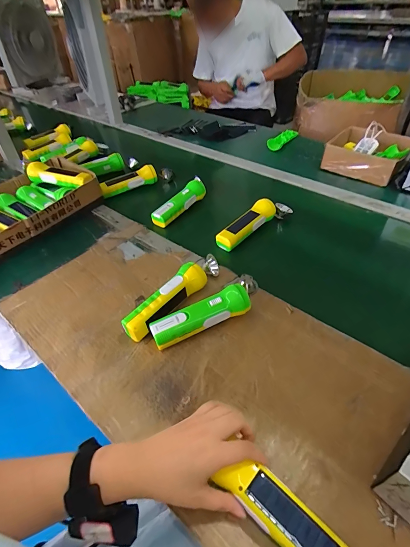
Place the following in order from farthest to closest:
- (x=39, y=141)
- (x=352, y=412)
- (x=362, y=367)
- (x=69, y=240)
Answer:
1. (x=39, y=141)
2. (x=69, y=240)
3. (x=362, y=367)
4. (x=352, y=412)

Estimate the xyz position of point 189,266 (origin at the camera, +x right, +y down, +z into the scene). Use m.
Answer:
(-0.028, -0.012, 0.546)

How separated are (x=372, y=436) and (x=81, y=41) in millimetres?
1592

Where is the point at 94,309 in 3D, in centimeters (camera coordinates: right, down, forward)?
(-19.8, 6.5, 54.3)

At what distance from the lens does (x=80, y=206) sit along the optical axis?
0.74 m

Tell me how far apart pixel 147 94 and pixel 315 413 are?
5.957ft

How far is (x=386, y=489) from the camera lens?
31.9 centimetres

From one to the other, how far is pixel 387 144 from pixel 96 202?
0.84m

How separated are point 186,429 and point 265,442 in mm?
116

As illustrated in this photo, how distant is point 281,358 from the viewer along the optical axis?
0.46 metres

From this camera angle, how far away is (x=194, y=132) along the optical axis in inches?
46.75

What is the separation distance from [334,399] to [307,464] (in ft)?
0.31

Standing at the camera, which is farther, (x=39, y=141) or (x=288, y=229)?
(x=39, y=141)

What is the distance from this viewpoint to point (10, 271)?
2.077 ft

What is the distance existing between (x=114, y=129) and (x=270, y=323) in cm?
114.6

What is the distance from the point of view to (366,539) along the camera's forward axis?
311mm

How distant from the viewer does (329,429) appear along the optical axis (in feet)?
1.28

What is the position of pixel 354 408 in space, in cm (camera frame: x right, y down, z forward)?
(20.0, 18.0, 40.6)

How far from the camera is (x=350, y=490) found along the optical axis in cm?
34.2

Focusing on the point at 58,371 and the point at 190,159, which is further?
the point at 190,159

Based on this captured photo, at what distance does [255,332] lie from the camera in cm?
48.7

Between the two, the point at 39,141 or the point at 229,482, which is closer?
the point at 229,482

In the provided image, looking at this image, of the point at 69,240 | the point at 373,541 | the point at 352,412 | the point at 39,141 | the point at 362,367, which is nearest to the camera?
the point at 373,541
